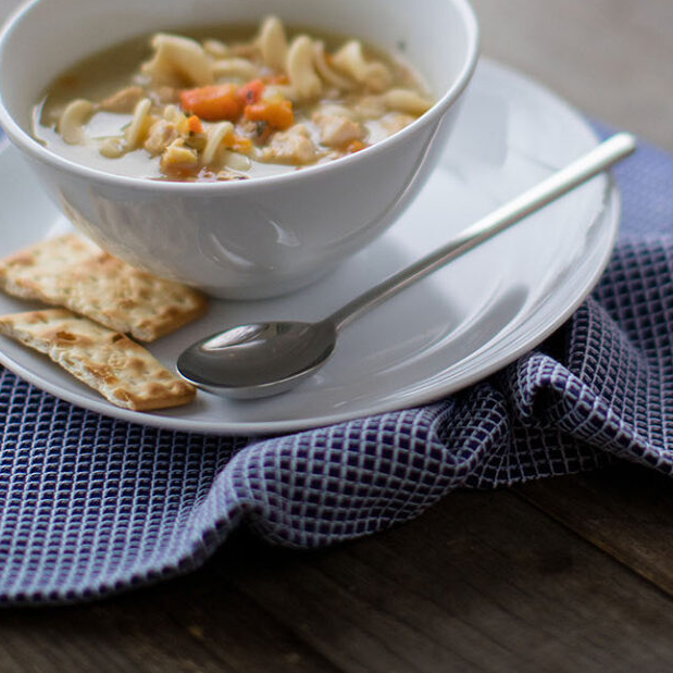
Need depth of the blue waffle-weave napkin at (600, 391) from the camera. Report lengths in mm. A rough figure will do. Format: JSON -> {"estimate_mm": 551}
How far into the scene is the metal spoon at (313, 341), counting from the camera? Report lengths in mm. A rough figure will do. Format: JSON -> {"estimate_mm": 545}
